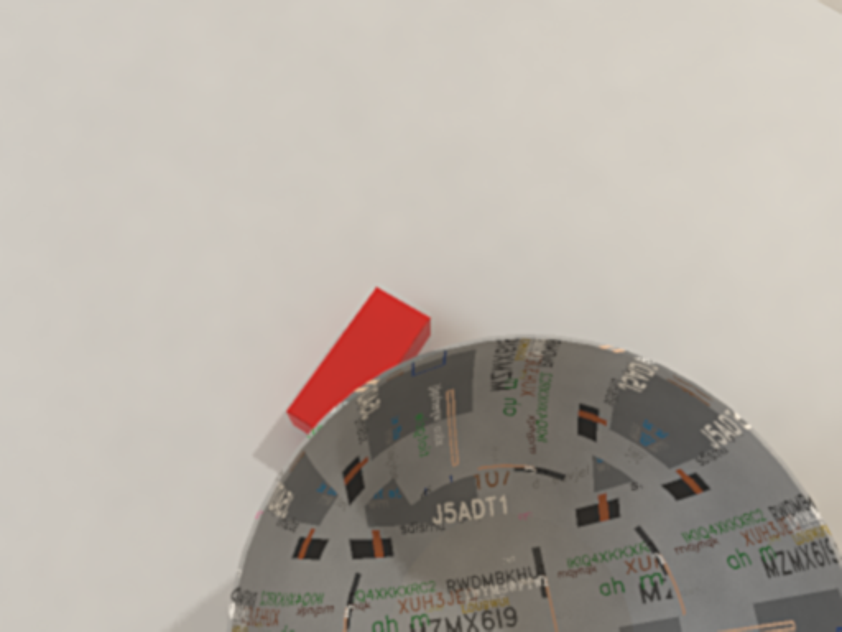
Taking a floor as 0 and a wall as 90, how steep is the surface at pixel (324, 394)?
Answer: 0 degrees
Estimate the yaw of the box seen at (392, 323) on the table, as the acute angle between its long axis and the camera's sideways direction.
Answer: 58 degrees
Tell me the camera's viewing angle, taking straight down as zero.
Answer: 24 degrees
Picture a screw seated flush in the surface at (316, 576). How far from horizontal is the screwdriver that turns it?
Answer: 30 degrees
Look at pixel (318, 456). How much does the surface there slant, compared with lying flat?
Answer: 85 degrees
